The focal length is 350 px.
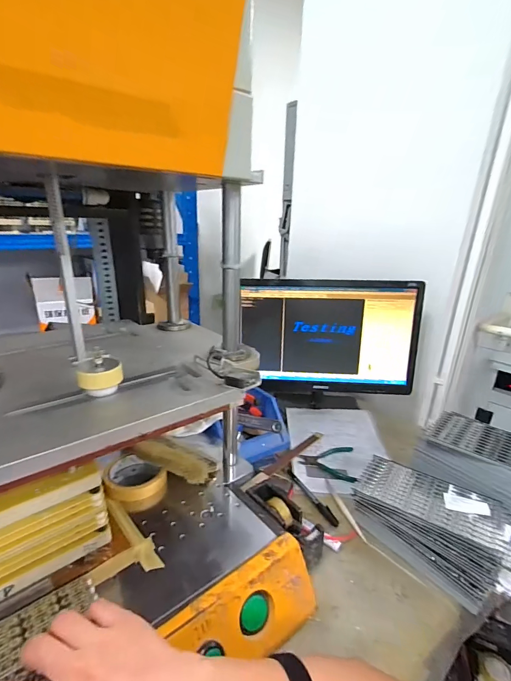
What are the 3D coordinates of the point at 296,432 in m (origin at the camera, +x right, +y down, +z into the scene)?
(0.095, 0.218, 0.800)

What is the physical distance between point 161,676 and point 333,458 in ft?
1.793

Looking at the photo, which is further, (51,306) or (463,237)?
(51,306)

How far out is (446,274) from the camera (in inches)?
33.37

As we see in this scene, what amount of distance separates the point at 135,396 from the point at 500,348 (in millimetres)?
1221

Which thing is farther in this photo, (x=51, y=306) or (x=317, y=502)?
(x=51, y=306)

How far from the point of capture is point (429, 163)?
887 millimetres

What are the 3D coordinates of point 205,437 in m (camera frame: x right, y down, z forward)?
(-0.101, 0.195, 0.667)

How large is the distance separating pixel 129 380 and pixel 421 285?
67.5 centimetres

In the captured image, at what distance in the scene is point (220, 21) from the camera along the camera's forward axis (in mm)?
301

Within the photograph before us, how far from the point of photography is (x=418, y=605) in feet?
1.460

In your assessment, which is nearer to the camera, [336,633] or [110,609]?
[110,609]

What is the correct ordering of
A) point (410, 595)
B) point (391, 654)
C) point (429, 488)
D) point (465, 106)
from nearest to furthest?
point (391, 654), point (410, 595), point (429, 488), point (465, 106)

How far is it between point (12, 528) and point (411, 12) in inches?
47.95

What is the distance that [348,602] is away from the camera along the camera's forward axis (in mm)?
445

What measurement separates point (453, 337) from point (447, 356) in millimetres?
54

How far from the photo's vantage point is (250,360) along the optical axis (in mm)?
518

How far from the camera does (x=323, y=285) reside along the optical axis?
0.854 metres

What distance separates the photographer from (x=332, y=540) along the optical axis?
1.708ft

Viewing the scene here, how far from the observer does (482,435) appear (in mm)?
613

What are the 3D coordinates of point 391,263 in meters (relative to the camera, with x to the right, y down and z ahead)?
(0.386, -0.216, 1.021)

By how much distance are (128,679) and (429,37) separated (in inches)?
47.22

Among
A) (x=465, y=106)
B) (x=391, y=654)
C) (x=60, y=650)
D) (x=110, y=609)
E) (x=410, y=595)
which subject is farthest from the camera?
(x=465, y=106)
